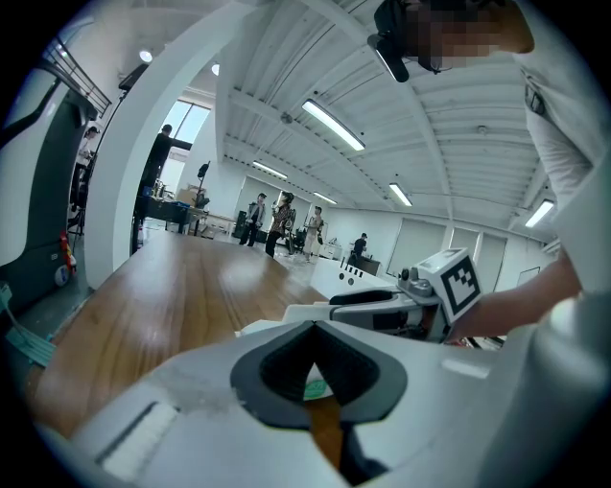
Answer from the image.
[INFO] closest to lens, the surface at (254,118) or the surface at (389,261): the surface at (254,118)
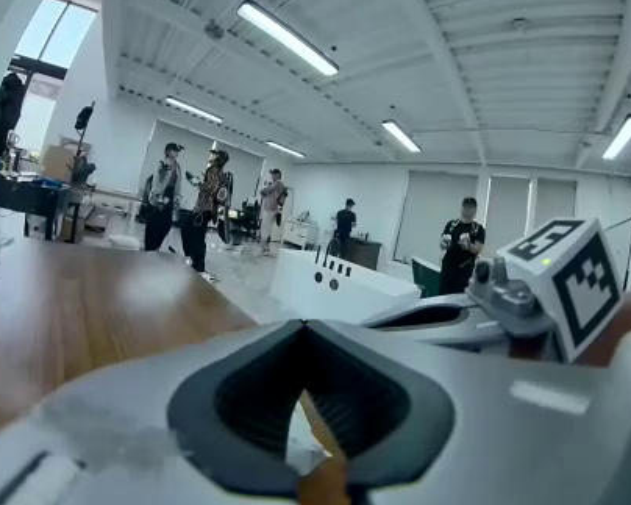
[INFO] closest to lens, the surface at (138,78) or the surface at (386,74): the surface at (386,74)
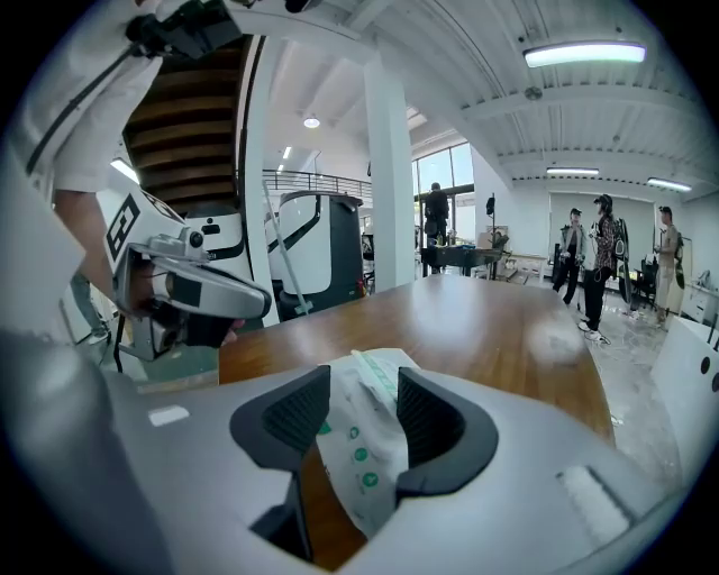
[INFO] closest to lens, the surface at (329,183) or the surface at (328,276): the surface at (328,276)
